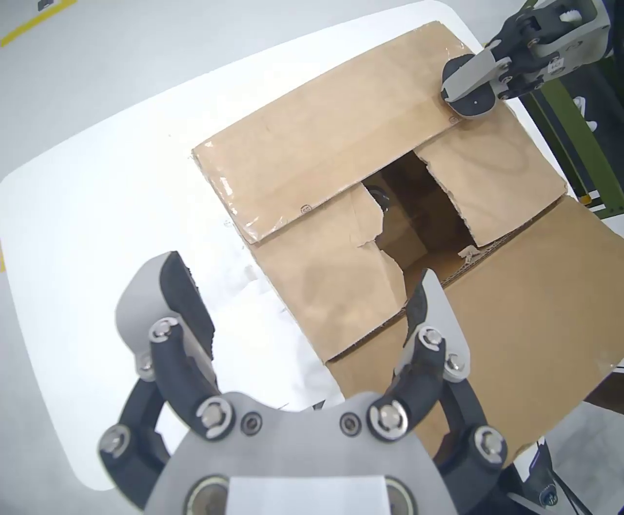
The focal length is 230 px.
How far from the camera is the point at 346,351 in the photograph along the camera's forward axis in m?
0.201

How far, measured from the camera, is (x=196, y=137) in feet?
1.293

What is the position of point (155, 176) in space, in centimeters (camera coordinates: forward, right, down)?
(38.6, -25.2, -14.2)

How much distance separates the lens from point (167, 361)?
7.3cm

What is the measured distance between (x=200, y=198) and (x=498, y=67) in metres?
0.396

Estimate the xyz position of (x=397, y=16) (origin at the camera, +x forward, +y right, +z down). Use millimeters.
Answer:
(424, 184, -481)

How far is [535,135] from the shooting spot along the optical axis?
399 millimetres

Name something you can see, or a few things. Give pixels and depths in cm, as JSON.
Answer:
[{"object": "box", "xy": [512, 303], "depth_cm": 20.0}, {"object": "table", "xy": [98, 195], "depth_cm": 38.2}]

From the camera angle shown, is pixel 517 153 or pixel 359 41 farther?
pixel 359 41

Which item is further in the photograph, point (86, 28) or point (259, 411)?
point (86, 28)

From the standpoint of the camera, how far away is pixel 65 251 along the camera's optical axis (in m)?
0.370

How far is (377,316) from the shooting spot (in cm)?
20.2

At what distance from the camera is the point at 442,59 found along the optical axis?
0.233 metres

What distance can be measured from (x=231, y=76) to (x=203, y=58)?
28.1cm

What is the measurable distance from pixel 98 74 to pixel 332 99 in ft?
2.435

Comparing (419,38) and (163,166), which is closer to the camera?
(419,38)

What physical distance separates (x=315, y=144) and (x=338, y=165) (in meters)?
0.031

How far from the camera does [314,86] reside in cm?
22.8
